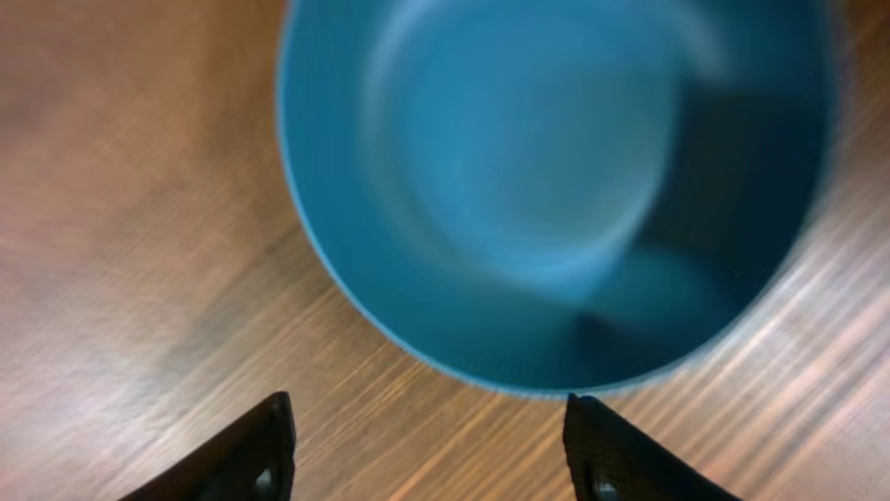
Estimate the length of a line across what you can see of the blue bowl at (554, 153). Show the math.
True span ≈ 19.0 cm
Edges: (295, 197), (814, 197)
Span in pixels = 814 - 295 = 519 px
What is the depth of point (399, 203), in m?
0.194
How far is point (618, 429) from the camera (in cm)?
7.4
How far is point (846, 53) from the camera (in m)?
0.218
